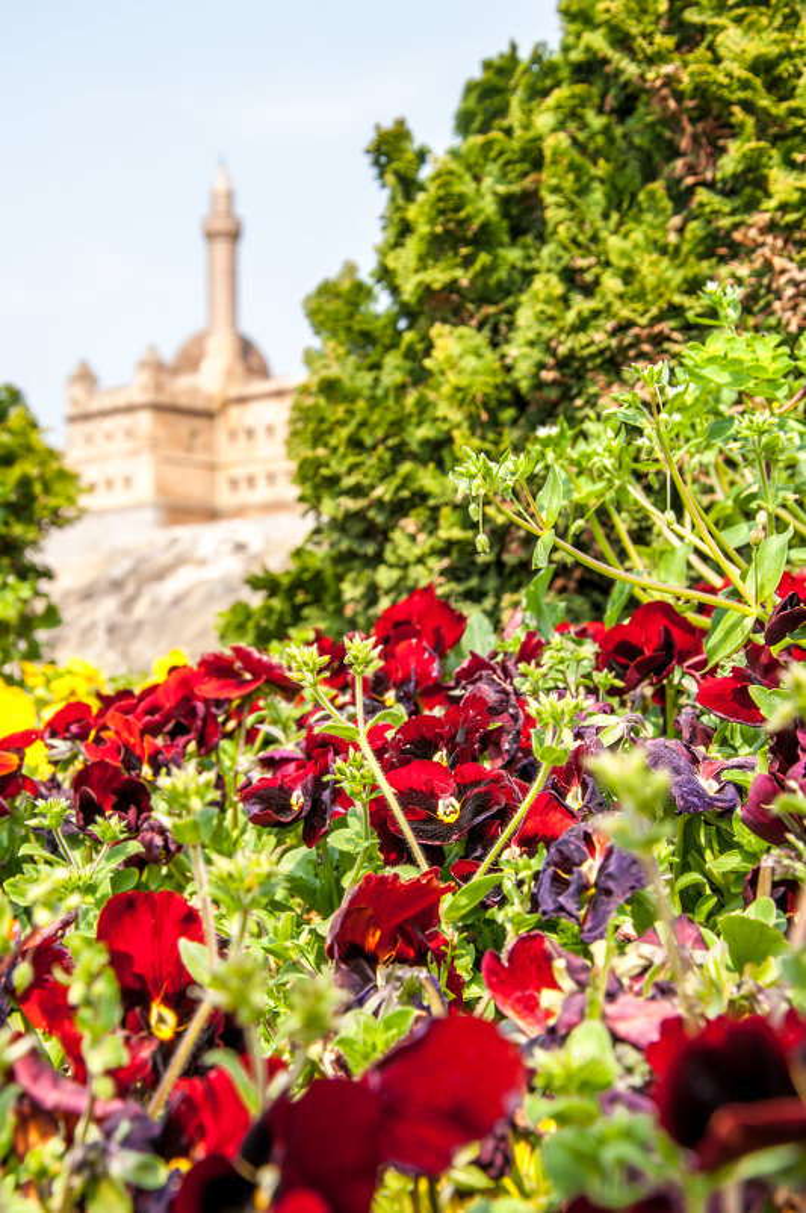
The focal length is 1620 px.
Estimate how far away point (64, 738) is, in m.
0.367
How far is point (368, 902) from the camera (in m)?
0.313
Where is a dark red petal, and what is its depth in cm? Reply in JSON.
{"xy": [443, 1091], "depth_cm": 29.3}
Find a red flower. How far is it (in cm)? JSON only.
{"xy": [372, 1123], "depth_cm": 29.1}
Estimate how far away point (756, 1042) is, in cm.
29.0
